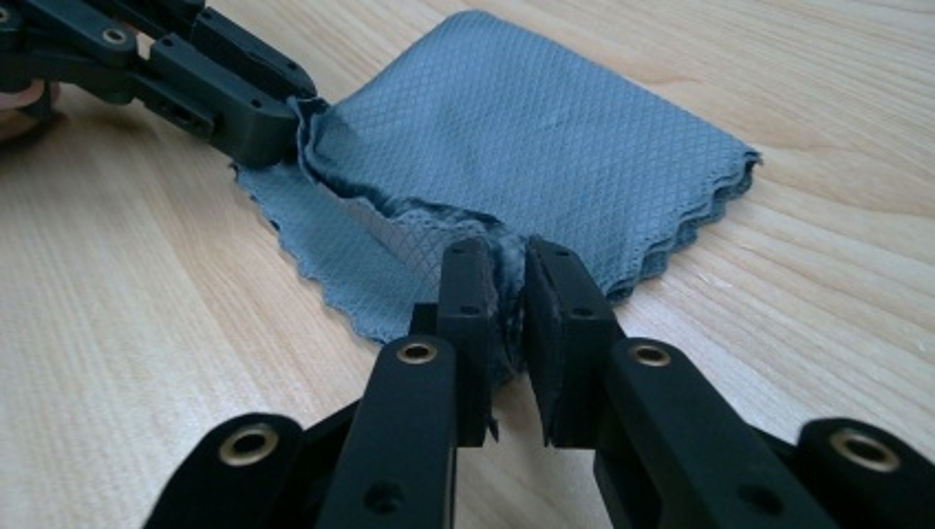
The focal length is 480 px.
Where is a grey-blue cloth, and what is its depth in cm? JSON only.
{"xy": [497, 144], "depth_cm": 15.0}
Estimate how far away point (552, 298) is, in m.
0.08
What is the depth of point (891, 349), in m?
0.11
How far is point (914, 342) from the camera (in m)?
0.11
